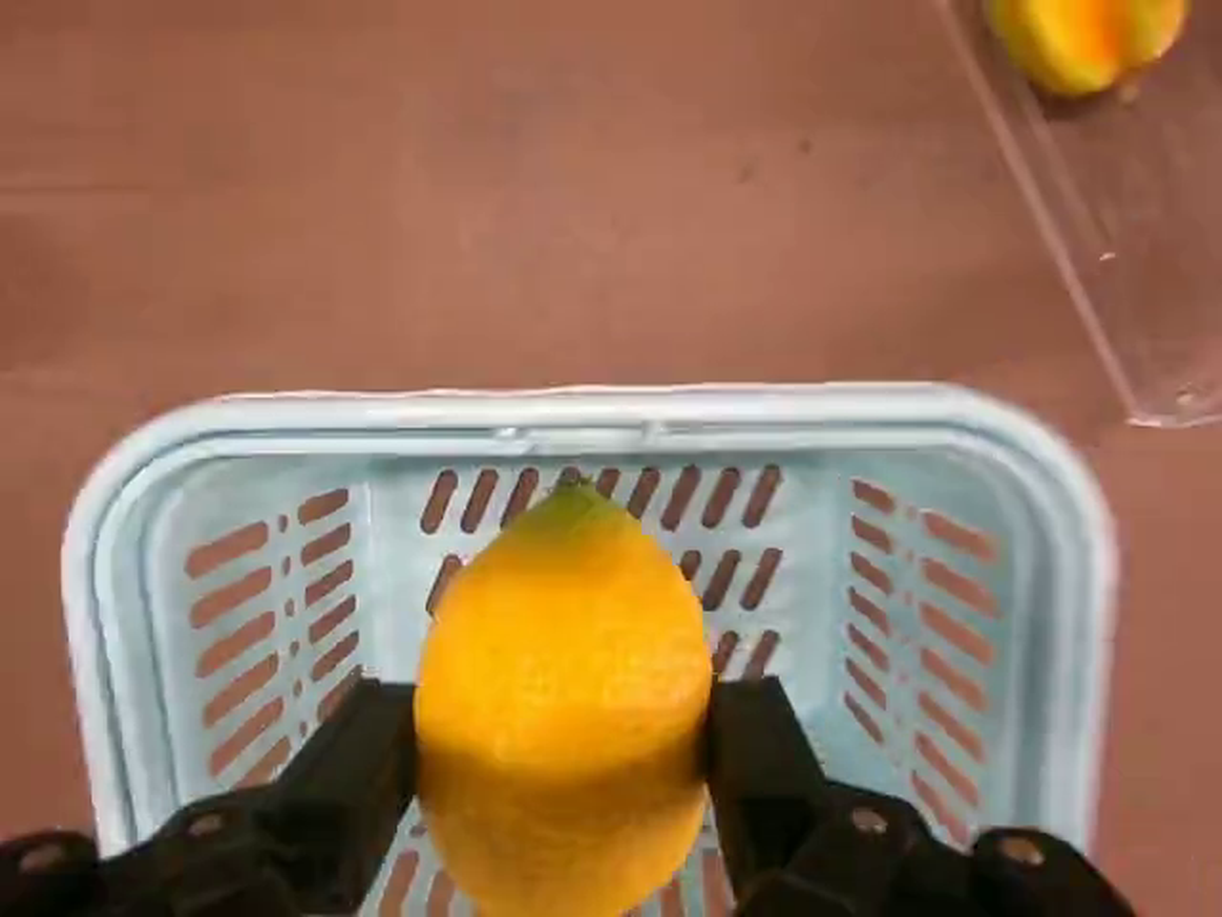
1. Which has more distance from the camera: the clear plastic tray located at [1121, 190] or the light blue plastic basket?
the clear plastic tray
